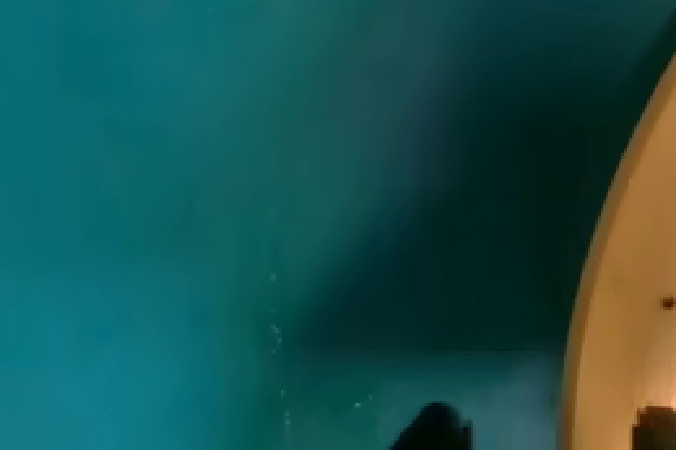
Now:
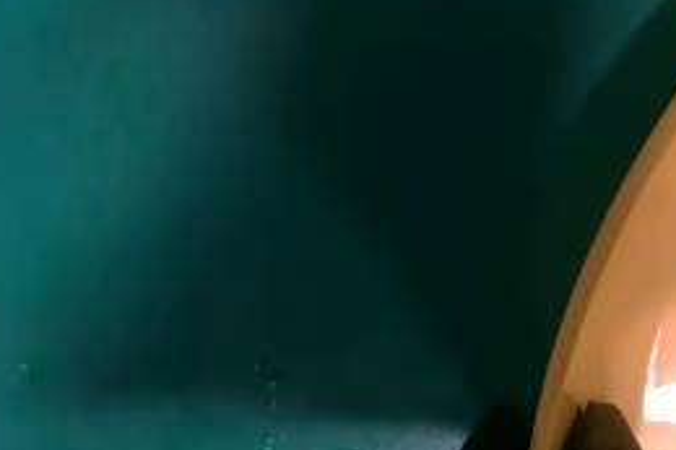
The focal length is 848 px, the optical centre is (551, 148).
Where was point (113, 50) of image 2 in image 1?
[145, 67]
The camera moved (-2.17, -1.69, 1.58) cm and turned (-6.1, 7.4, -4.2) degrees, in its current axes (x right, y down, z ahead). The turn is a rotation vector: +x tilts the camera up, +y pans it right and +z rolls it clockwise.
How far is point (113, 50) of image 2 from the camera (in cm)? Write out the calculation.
Same point in image 1: (145, 67)
Lens distortion: small
Without the rotation = (145, 67) rotated by (6.1, -7.4, 4.2) degrees = (3, -72)
Parallax in y = -72 - 50 = -122 px
Pixels from centre = -72 - 148 = -220 px
Depth = (focal length · move down - pixels from centre · move ahead) / parallax = (848 · (-1.69) - (-220) · 1.58) / (-122) = (-1433.12 - (-347.6)) / (-122) = -1085.52 / (-122) = 8.9 cm
